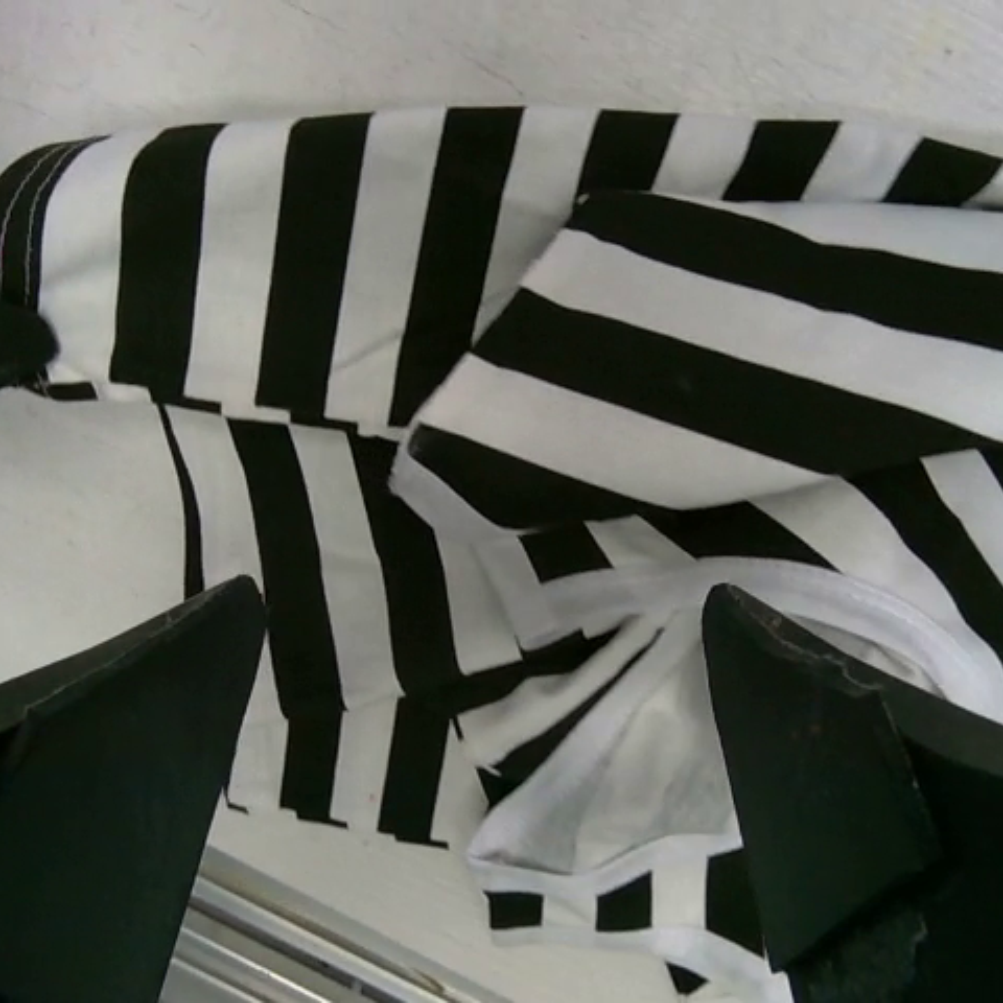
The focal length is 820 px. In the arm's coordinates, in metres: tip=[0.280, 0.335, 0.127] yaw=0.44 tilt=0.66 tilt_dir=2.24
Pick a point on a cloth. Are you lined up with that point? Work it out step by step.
Cloth: pixel (845, 370)
Going straight down, the gripper lands at: (524, 535)
Offset right in the image ≈ 0.073 m
Offset up in the image ≈ 0.038 m
Image right, in the arm's axes = (cos(yaw), sin(yaw)) = (cos(0.44), sin(0.44)) = (0.905, 0.426)
Image up, in the arm's axes = (-sin(yaw), cos(yaw)) = (-0.426, 0.905)
Move = offset right · image right + offset up · image up = 0.073 · (0.905, 0.426) + 0.038 · (-0.426, 0.905) = (0.050, 0.065) m
Target = tip + move = (0.280, 0.335) + (0.050, 0.065) = (0.330, 0.400) m
Length of the move = √(0.050² + 0.065²) = 0.082 m
Lined up (within 0.02 m)? 0.082 ≥ 0.02, so no
